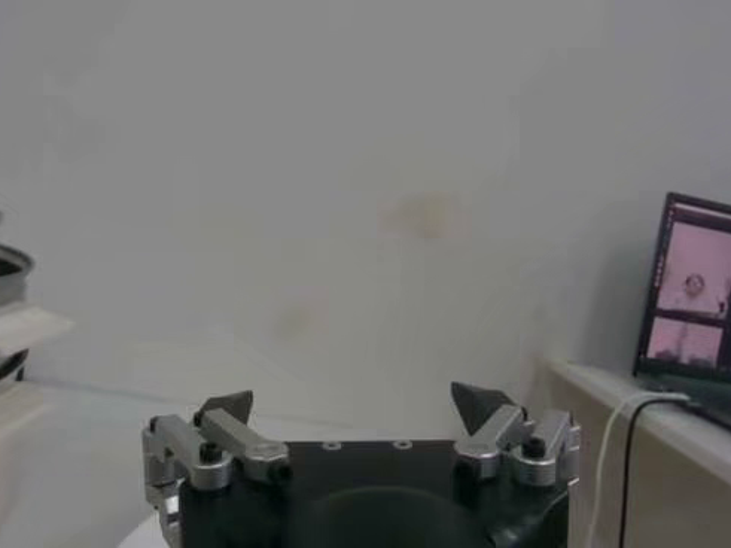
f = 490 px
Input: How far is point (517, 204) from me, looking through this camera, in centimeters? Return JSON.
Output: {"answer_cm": 72.9}
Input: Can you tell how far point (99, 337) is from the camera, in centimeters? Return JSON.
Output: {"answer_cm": 65.9}
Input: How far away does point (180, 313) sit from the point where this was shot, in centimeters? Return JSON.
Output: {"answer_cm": 67.5}
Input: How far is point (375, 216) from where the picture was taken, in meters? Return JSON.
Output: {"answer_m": 0.702}
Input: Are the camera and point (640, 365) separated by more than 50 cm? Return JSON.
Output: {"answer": true}
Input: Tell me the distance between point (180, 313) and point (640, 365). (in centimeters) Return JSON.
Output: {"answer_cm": 62.7}
